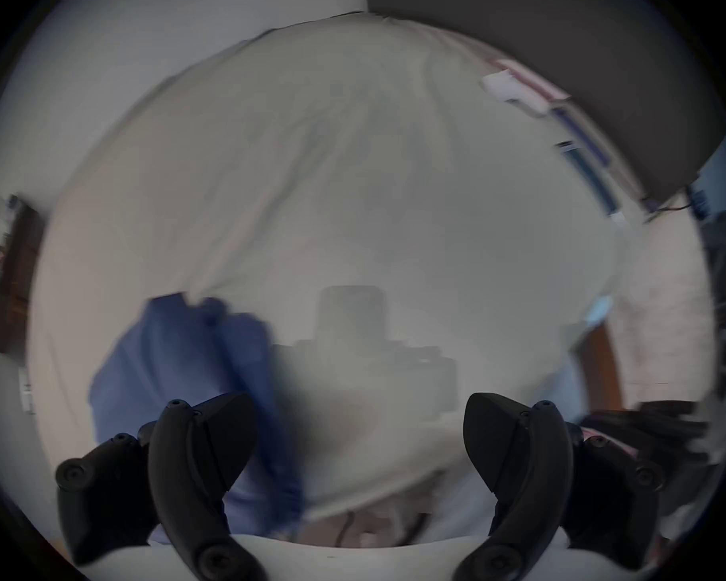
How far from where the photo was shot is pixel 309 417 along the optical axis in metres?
0.155

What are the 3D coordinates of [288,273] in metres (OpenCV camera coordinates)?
(-0.063, -0.014, 0.183)

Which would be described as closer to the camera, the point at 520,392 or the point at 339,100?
the point at 520,392

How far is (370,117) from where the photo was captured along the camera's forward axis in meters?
0.251

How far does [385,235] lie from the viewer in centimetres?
20.2

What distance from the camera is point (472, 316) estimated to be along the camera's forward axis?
0.631 feet

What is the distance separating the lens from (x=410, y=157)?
235 millimetres

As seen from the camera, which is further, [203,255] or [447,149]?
[447,149]

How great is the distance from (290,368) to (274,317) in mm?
43

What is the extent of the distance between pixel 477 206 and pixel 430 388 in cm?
20.1

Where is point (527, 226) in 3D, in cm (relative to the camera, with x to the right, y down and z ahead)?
(20.9, -8.0, 23.2)

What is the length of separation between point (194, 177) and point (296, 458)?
1.036 feet

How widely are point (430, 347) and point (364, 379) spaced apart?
61 millimetres

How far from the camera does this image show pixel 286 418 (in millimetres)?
153

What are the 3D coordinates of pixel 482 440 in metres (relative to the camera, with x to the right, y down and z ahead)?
(0.048, 0.060, 0.070)

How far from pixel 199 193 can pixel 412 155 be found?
251mm

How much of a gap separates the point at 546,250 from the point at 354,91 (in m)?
0.367

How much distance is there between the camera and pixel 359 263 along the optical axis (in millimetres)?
193

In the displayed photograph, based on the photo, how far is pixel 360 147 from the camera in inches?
9.07

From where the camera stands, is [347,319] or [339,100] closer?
[347,319]

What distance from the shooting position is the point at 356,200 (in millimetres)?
209
